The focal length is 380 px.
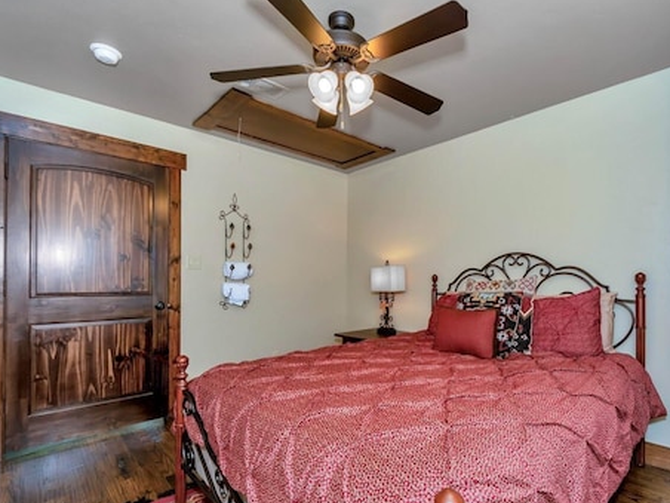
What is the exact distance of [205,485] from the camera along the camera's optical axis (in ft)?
5.86

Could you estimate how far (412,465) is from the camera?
0.97 metres

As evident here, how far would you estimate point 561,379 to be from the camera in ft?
5.46

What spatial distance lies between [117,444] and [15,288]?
129 cm

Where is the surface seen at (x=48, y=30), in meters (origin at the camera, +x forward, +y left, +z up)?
(2.32, 1.50, 1.16)

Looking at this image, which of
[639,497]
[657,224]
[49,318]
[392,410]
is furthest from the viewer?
[49,318]

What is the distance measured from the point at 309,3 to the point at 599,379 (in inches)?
90.0

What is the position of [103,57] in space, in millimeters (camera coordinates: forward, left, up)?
(2494, 1327, 1123)

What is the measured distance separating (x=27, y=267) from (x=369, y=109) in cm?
270

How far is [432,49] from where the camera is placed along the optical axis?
2.19 metres

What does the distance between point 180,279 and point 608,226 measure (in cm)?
340

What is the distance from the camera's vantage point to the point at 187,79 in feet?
8.99

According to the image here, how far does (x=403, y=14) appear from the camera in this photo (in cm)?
192

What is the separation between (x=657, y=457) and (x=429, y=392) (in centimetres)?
184

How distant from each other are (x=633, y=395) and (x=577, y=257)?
3.76ft

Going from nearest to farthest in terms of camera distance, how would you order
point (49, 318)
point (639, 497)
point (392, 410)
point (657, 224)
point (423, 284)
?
point (392, 410)
point (639, 497)
point (657, 224)
point (49, 318)
point (423, 284)

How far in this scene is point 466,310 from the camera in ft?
7.96

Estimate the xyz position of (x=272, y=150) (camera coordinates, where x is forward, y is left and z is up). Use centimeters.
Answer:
(400, 59, 100)

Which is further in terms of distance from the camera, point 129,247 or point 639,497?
point 129,247

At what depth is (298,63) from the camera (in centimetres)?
244

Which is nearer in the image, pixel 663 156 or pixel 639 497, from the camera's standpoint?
pixel 639 497

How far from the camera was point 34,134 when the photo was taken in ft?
9.79

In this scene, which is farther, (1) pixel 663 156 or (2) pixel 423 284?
(2) pixel 423 284
